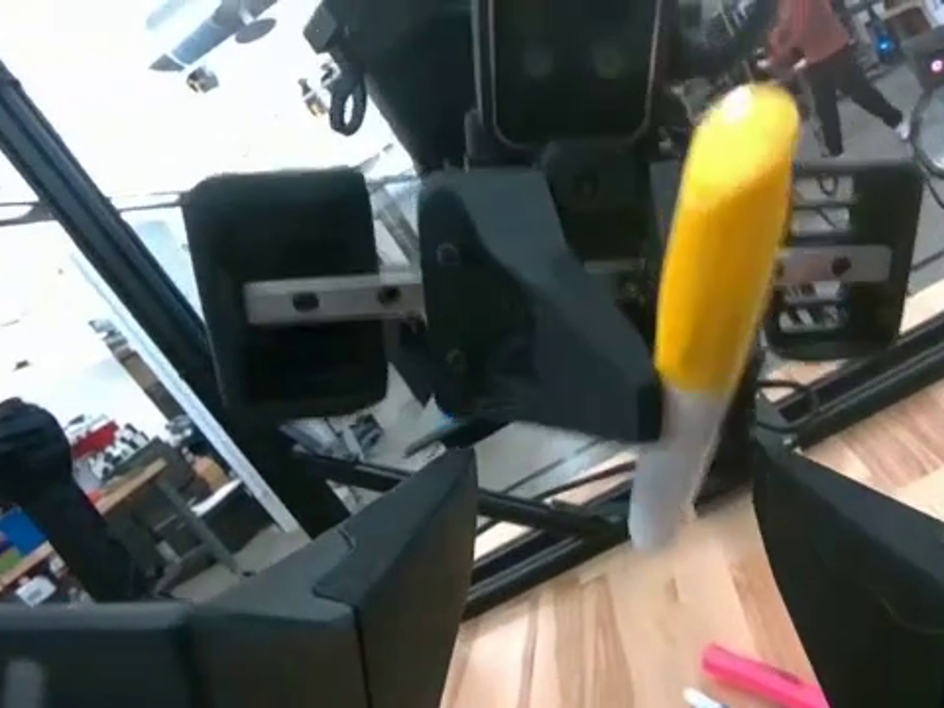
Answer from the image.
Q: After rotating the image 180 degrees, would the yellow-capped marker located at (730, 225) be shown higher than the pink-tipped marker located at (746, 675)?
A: No.
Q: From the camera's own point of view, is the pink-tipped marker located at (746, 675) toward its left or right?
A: Right.
